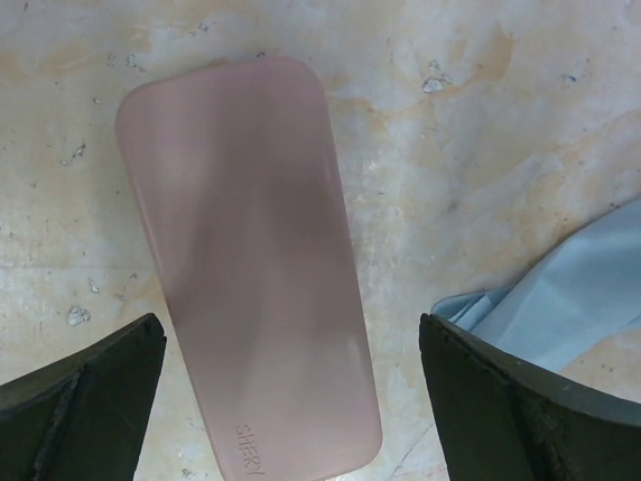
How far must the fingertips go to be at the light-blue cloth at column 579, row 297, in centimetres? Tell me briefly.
My estimate: 13.8 centimeters.
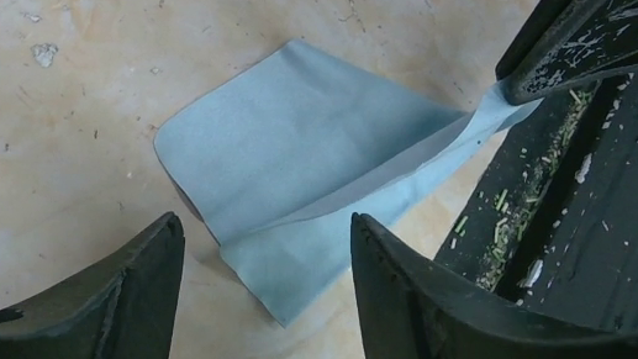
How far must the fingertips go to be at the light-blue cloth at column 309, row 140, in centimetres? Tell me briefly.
My estimate: 5.5 centimeters.
